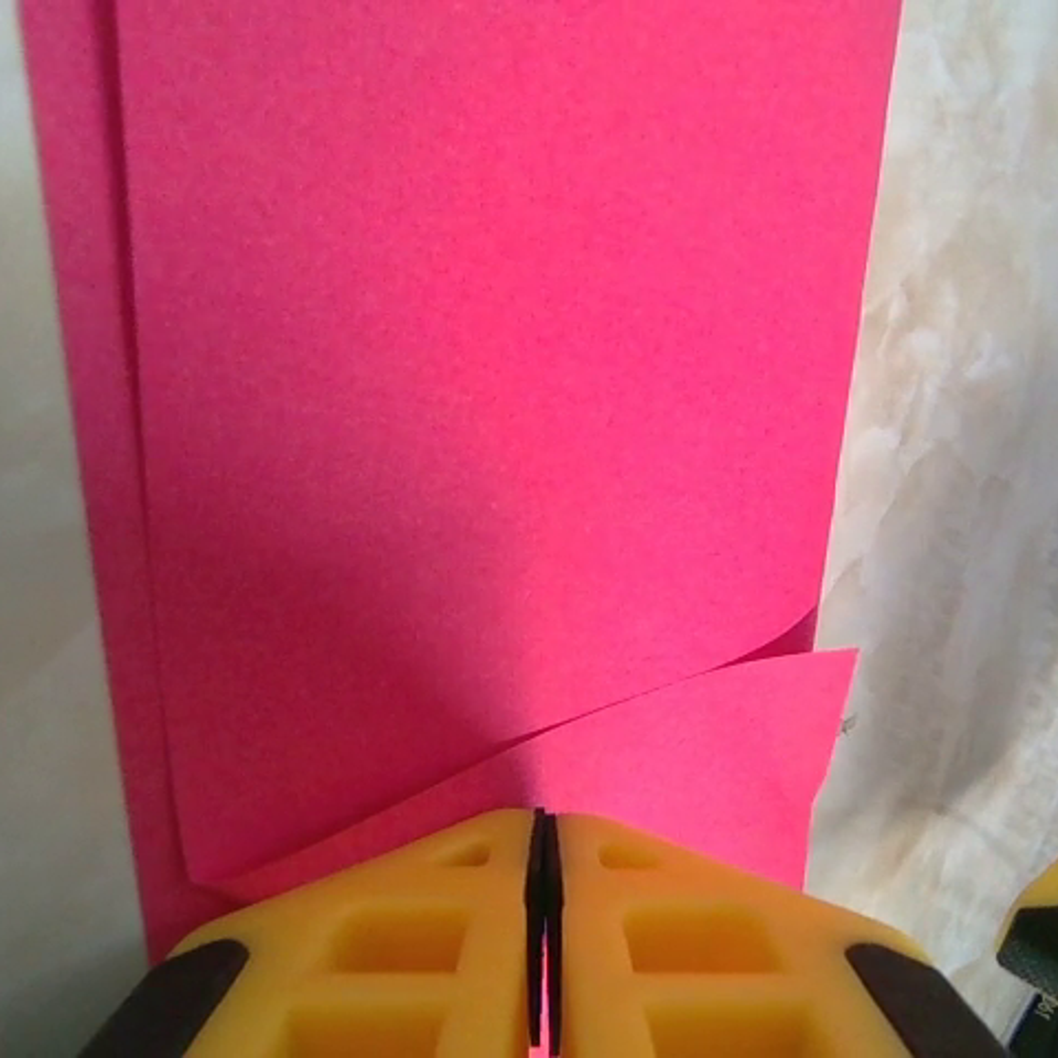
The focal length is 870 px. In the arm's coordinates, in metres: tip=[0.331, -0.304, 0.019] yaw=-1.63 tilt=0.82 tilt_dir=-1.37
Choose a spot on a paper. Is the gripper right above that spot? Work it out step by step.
Paper: at (461, 380)
Going straight down, the gripper lands at: (521, 838)
Gap right in the picture ≈ -0.008 m
Gap up in the picture ≈ 0.052 m
Picture right, in the arm's axes = (cos(yaw), sin(yaw)) = (cos(-1.63), sin(-1.63)) = (-0.059, -0.998)
Picture up, in the arm's axes = (-sin(yaw), cos(yaw)) = (0.998, -0.059)
Move = gap right · picture right + gap up · picture up = -0.008 · (-0.059, -0.998) + 0.052 · (0.998, -0.059) = (0.052, 0.005) m
Goal = tip + move = (0.331, -0.304) + (0.052, 0.005) = (0.383, -0.299) m
Length of the move = √(0.052² + 0.005²) = 0.052 m
Lined up (within 0.02 m)? 0.052 ≥ 0.02, so no
